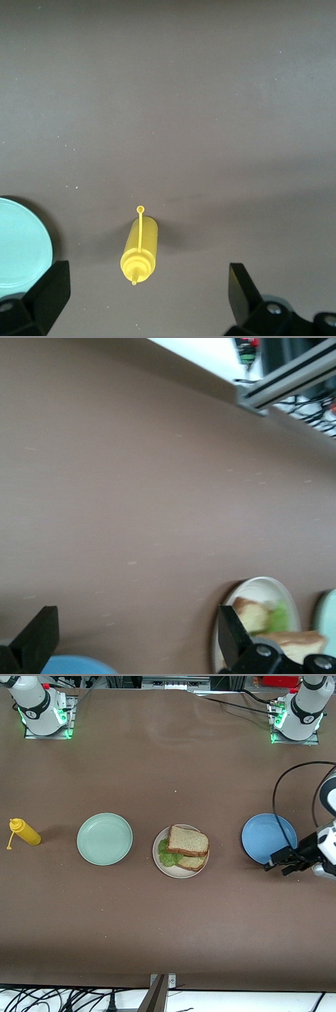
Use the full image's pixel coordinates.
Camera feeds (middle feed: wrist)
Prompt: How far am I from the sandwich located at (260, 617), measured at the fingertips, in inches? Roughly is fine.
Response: 12 in

